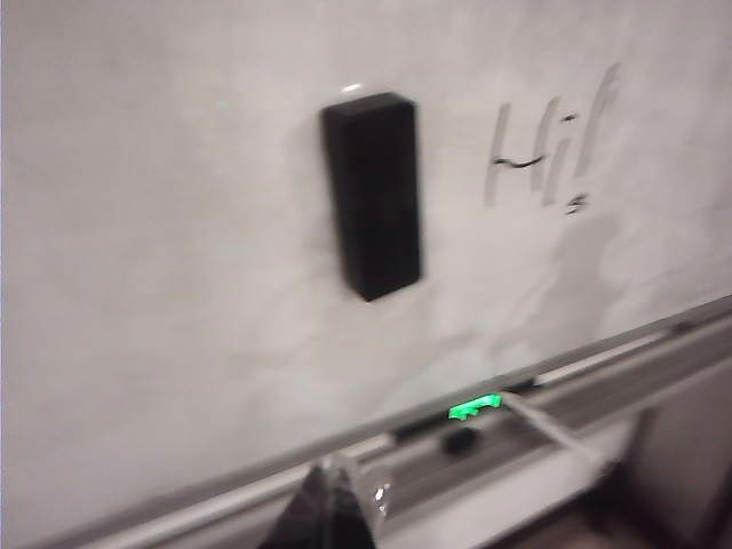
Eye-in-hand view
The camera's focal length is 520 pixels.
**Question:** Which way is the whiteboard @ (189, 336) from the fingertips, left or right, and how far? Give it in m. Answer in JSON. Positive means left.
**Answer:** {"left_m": 0.110}

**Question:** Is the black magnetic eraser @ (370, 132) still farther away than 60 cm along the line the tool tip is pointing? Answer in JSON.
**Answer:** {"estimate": false}

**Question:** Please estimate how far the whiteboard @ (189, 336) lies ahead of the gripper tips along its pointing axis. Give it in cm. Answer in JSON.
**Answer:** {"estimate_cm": 20.2}

